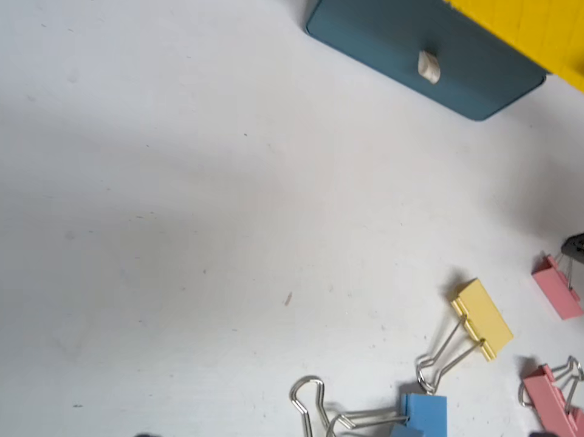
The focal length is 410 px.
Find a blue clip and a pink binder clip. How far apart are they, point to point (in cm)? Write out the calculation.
Blue clip: pixel (424, 409), depth ~ 25.9 cm
Pink binder clip: pixel (554, 282), depth ~ 36.8 cm
Difference in the image plane ~ 15.0 cm
Depth difference = 36.8 - 25.9 = 10.9 cm
Straight-line distance = sqrt(difference in the image plane**2 + depth difference**2) = sqrt(15.0**2 + 10.9**2) = 18.5 cm
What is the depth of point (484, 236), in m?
0.355
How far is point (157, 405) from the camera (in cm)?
19.9
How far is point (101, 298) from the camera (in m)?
0.200
